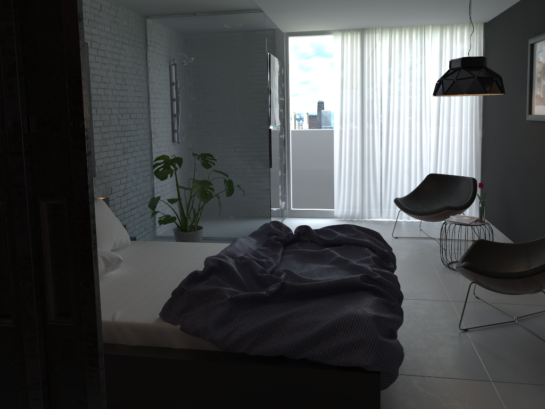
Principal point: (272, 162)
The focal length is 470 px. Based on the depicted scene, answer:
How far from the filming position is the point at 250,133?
5.25 m

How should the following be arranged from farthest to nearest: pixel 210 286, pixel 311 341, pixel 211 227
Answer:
1. pixel 211 227
2. pixel 210 286
3. pixel 311 341

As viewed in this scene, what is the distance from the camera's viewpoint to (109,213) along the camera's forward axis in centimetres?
354

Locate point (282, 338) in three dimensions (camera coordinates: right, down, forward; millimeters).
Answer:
(45, 803, 2141)

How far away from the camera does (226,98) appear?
5255mm

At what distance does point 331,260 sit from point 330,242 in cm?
25

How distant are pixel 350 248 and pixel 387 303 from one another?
651mm

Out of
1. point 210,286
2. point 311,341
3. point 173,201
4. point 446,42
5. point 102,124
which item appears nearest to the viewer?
point 311,341

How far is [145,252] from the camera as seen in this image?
3.50 m

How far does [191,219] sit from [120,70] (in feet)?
6.07

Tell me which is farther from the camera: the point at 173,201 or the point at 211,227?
the point at 211,227

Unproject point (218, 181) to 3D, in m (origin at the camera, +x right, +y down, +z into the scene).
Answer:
(-0.62, 0.22, 5.37)

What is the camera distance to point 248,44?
5.15 meters

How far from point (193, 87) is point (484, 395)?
160 inches

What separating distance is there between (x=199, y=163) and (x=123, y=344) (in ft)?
10.5

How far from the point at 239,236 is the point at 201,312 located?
10.2 ft

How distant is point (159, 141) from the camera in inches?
214

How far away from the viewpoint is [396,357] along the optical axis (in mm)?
2094

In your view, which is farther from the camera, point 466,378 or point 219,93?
point 219,93

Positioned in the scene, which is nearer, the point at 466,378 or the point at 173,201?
the point at 466,378

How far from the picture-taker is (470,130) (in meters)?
5.92

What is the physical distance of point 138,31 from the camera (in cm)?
516

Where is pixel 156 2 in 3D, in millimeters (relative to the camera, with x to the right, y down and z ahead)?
(-1149, -1583, 4666)
